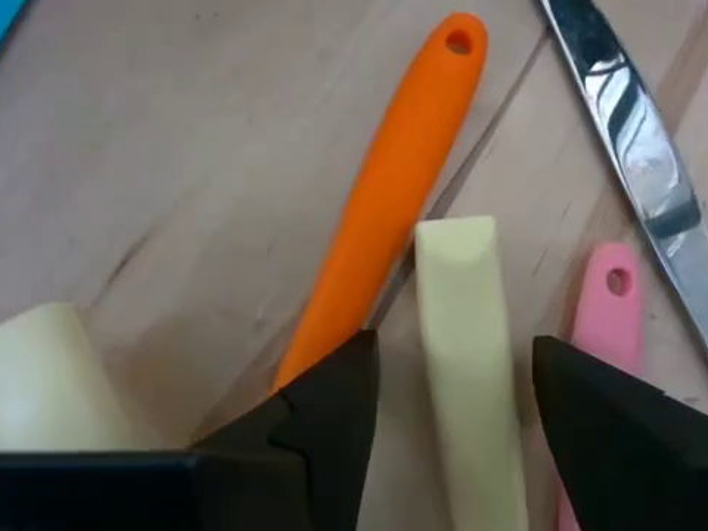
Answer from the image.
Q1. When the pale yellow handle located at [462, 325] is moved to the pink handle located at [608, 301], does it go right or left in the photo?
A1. right

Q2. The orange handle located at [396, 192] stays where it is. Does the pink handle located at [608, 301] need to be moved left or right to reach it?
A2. left

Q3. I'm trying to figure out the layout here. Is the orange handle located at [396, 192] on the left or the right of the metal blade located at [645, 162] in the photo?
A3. left

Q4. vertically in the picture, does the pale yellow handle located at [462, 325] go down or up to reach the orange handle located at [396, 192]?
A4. up

